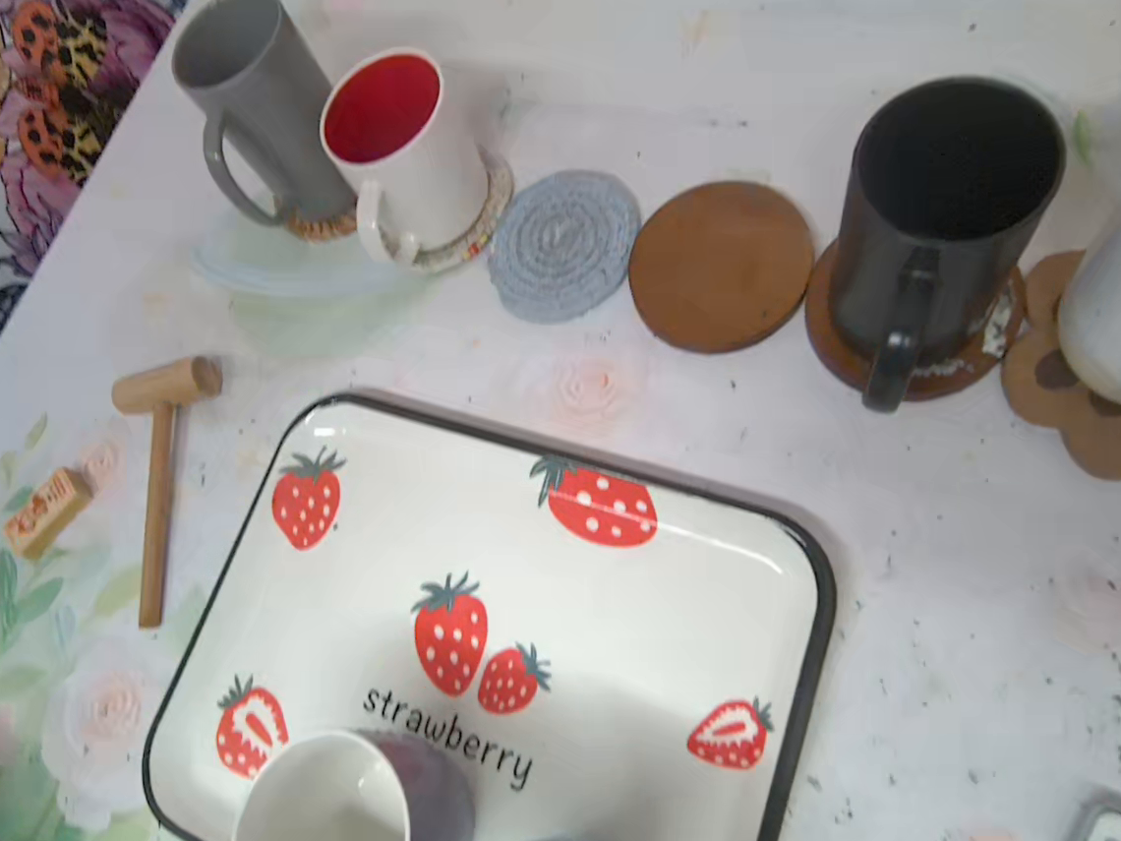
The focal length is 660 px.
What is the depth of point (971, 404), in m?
0.35
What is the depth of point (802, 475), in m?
0.36
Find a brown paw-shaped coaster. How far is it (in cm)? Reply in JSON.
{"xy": [1045, 390], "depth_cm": 33.7}
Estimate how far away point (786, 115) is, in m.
0.43
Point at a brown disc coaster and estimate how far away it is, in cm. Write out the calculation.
Pixel: (724, 246)
Edge pixels: (628, 267), (810, 267)
Span in the image = 810 - 628 = 182 px
True span ≈ 10.8 cm
Depth = focal length · true span / span in the image = 660 · 10.8 / 182 = 39.2 cm
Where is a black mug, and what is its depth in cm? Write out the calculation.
Pixel: (960, 151)
Edge pixels: (847, 197), (1005, 280)
Span in the image = √((1005 - 847)² + (280 - 197)²) = 178 px
True span ≈ 7.7 cm
Depth = focal length · true span / span in the image = 660 · 7.7 / 178 = 28.6 cm
